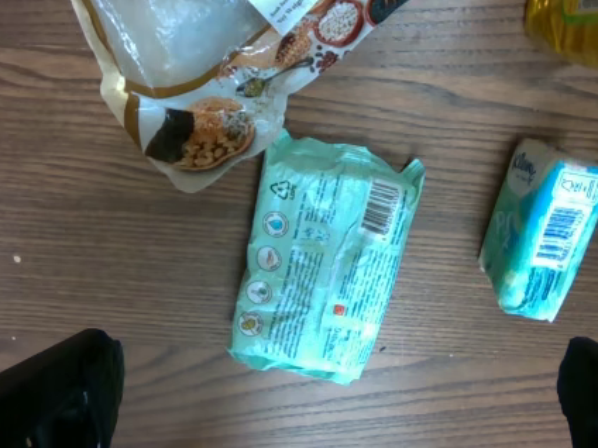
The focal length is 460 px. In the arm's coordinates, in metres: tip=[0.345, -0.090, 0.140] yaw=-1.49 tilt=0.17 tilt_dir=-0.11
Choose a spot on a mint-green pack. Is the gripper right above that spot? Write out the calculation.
Mint-green pack: pixel (326, 272)
Going straight down, the gripper lands at: (327, 191)
Error right in the picture ≈ 0.000 m
Error up in the picture ≈ -0.042 m
Picture right, in the arm's axes = (cos(yaw), sin(yaw)) = (cos(-1.49), sin(-1.49)) = (0.081, -0.997)
Picture up, in the arm's axes = (-sin(yaw), cos(yaw)) = (0.997, 0.081)
Move = error right · picture right + error up · picture up = 0.000 · (0.081, -0.997) + (-0.042) · (0.997, 0.081) = (-0.042, -0.003) m
New position = tip + move = (0.345, -0.090) + (-0.042, -0.003) = (0.303, -0.093) m
Distance to move = √((-0.042)² + (-0.003)²) = 0.042 m
Lined up (within 0.02 m)? 0.042 ≥ 0.02, so no
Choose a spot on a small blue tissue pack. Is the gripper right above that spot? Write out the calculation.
Small blue tissue pack: pixel (546, 228)
Going straight down, the gripper lands at: (327, 191)
Error right in the picture ≈ 0.093 m
Error up in the picture ≈ -0.009 m
Picture right, in the arm's axes = (cos(yaw), sin(yaw)) = (cos(-1.49), sin(-1.49)) = (0.081, -0.997)
Picture up, in the arm's axes = (-sin(yaw), cos(yaw)) = (0.997, 0.081)
Move = error right · picture right + error up · picture up = 0.093 · (0.081, -0.997) + (-0.009) · (0.997, 0.081) = (-0.001, -0.093) m
New position = tip + move = (0.345, -0.090) + (-0.001, -0.093) = (0.344, -0.183) m
Distance to move = √((-0.001)² + (-0.093)²) = 0.093 m
Lined up (within 0.02 m)? 0.093 ≥ 0.02, so no
